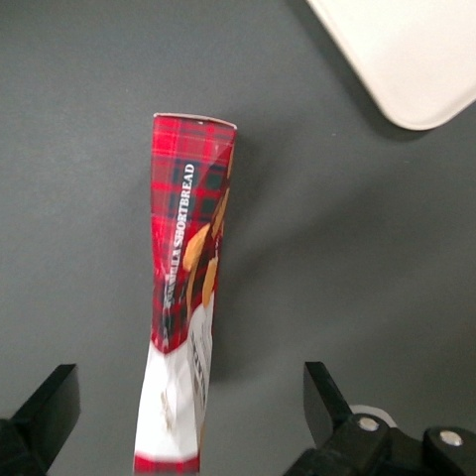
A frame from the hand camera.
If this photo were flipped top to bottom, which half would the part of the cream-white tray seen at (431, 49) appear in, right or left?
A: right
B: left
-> A
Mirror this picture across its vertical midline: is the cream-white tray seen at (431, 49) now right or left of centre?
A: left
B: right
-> A
